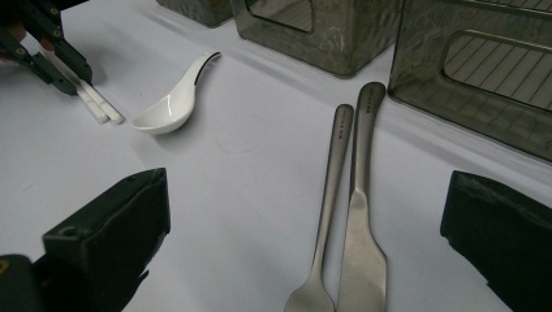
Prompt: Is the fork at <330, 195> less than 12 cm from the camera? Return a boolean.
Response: false

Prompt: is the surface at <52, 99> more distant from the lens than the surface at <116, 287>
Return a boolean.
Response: true

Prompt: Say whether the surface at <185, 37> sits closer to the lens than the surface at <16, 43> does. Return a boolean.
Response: false

